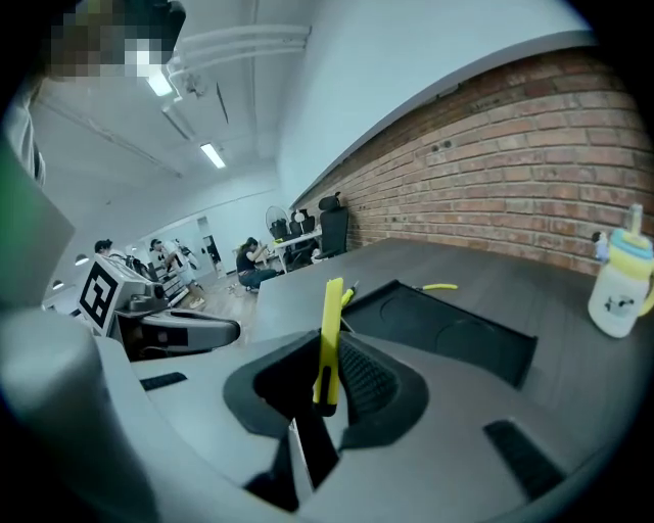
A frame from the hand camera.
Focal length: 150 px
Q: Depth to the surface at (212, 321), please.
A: 14.0 cm
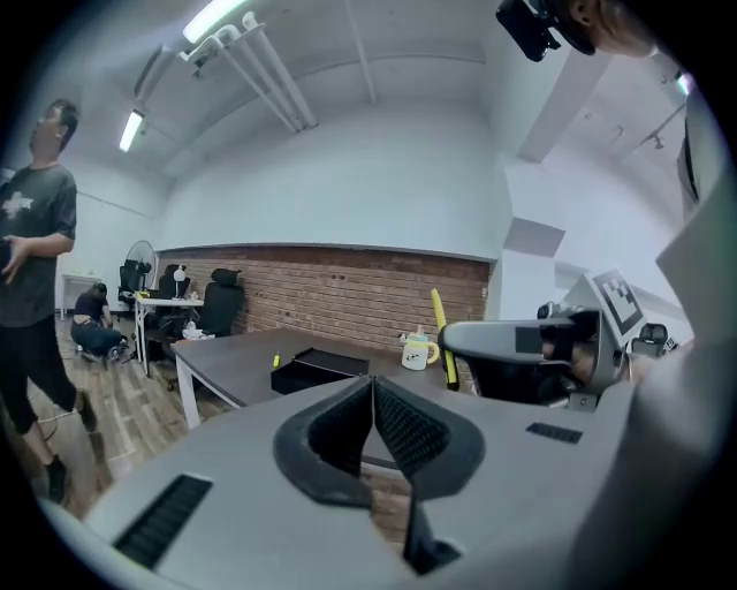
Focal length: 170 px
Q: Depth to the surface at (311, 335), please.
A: 115.1 cm
